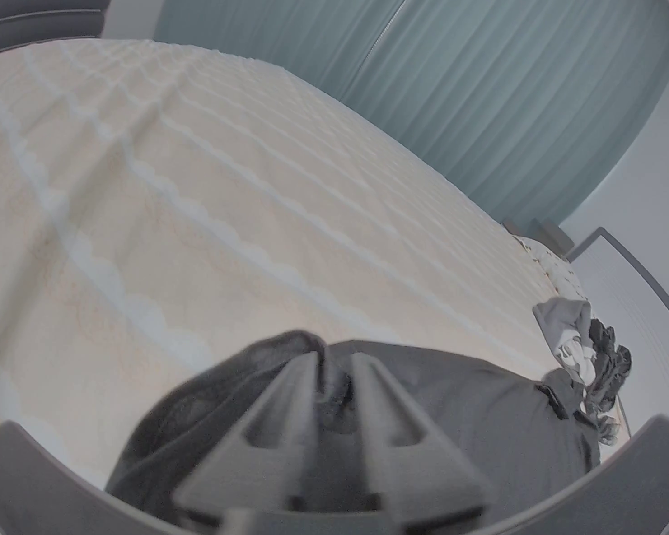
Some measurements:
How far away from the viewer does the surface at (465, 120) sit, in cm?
105.9 cm

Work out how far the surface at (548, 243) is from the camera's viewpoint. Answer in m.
1.215 m

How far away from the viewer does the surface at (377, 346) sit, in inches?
5.8 in

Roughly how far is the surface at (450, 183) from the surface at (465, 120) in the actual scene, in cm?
51.1 cm

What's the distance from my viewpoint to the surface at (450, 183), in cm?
95.1 cm

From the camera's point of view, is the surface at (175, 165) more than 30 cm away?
No

